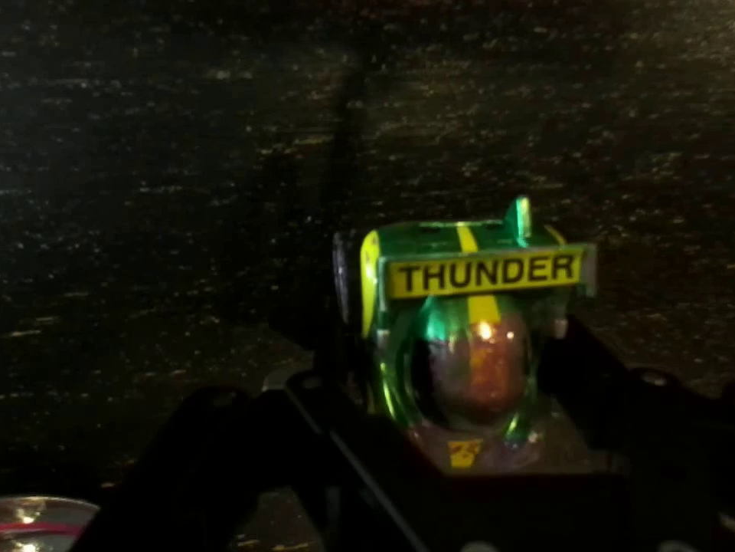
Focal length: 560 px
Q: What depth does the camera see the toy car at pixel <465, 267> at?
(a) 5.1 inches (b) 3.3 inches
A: (a)
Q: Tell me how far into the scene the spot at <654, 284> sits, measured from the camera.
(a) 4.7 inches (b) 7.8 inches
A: (b)
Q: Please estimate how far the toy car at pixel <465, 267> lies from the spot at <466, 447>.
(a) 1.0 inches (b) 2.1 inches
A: (b)
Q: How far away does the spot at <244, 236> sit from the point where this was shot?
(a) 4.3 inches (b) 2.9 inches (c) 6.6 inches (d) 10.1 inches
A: (c)
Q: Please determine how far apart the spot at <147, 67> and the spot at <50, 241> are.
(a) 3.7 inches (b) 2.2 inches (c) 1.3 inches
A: (b)
